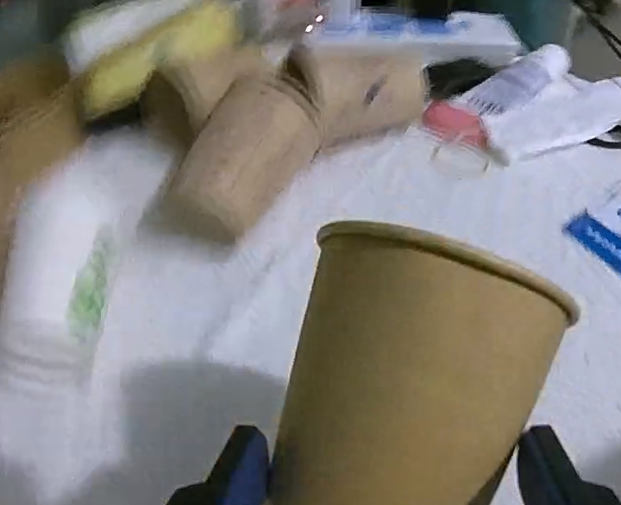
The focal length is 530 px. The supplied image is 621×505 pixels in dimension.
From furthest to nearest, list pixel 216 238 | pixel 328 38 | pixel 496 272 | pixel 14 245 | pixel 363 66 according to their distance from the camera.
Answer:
pixel 328 38 > pixel 363 66 > pixel 216 238 > pixel 14 245 > pixel 496 272

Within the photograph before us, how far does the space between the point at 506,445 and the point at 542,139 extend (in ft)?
1.027

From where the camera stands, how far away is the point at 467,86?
0.411 m

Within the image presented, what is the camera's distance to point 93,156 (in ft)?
1.295

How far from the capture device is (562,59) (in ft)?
1.353

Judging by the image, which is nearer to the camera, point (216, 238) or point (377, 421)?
point (377, 421)

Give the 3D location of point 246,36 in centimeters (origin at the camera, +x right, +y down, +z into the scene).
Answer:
(-6.8, -21.3, 49.4)

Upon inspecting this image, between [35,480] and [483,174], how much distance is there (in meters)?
0.329

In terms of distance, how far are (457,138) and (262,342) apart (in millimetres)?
210

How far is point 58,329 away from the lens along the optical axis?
0.742 feet

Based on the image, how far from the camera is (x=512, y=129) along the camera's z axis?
363 mm

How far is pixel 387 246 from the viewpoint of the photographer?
0.104 m

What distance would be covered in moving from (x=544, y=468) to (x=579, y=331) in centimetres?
19.9

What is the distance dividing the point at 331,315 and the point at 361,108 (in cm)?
25.2

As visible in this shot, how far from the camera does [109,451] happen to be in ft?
0.757

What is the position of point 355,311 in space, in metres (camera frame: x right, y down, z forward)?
(0.009, 0.012, 0.106)

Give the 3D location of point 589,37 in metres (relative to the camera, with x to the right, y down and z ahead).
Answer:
(0.807, -0.670, 1.344)

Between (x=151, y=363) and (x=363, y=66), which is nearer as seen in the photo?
(x=151, y=363)

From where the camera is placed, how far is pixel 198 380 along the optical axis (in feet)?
0.838

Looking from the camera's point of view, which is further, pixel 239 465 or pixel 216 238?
pixel 216 238

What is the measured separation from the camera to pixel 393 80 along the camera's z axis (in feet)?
1.129

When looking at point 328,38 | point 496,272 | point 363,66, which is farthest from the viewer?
point 328,38
